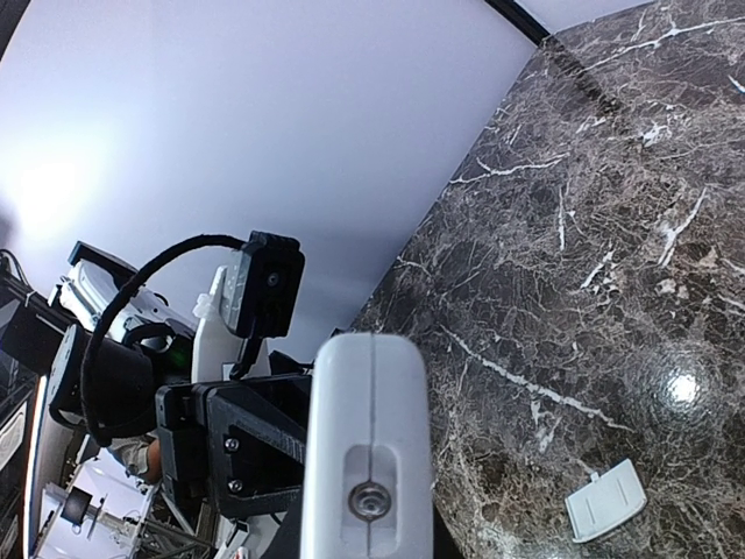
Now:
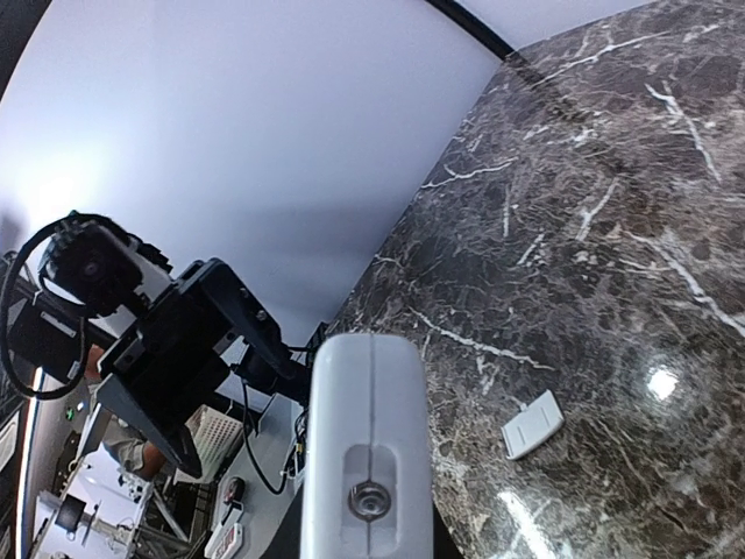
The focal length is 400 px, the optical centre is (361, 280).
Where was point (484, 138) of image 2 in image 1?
[525, 129]
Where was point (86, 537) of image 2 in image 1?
[92, 530]
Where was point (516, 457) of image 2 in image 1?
[583, 539]
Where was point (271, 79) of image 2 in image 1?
[282, 60]
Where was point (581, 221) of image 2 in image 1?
[663, 240]
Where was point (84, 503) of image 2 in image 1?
[90, 496]
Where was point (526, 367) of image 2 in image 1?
[597, 424]
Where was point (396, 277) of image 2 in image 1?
[423, 286]
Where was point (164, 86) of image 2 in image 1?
[163, 68]
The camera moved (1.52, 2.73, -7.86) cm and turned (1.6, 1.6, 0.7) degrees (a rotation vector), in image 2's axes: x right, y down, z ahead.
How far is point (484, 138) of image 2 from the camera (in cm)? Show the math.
Match in image 1: (525, 129)
Lens distortion: too large to triangulate
Estimated depth ~ 60.0 cm
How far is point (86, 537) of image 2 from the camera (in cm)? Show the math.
Match in image 1: (92, 530)
Lens distortion: too large to triangulate
Estimated depth ~ 215.2 cm
